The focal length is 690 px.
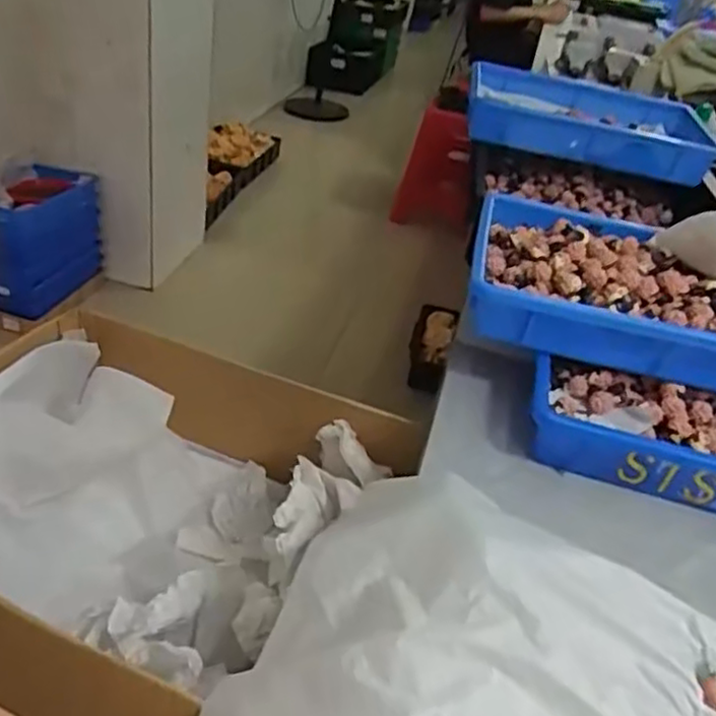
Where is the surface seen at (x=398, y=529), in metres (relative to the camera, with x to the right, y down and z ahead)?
(0.030, 0.131, 0.532)

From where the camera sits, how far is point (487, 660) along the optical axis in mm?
431

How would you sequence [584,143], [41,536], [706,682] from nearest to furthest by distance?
1. [706,682]
2. [41,536]
3. [584,143]

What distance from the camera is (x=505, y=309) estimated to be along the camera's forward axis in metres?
0.665

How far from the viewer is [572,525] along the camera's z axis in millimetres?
610

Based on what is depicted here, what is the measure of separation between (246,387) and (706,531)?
51.5 cm

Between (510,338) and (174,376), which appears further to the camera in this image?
(174,376)

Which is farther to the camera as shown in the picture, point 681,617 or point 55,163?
point 55,163

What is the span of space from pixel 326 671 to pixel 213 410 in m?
0.495

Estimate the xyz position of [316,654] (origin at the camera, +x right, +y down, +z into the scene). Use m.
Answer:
(-0.028, 0.198, 0.457)

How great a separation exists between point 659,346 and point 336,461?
0.338 m

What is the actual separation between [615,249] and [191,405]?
1.762 ft

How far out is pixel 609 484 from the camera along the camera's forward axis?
65.3cm

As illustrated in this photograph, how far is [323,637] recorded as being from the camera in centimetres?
47.4

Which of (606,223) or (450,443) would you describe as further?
(606,223)

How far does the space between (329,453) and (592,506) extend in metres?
0.271

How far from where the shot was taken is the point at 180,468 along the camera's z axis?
775 mm

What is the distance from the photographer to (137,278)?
8.429 feet

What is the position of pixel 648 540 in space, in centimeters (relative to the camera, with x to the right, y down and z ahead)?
(24.2, 15.4, 60.5)

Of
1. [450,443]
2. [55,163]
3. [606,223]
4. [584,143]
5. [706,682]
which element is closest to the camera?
[706,682]

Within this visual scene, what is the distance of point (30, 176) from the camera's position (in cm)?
224.1

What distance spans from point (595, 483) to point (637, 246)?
11.40 inches

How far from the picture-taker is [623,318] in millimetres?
651
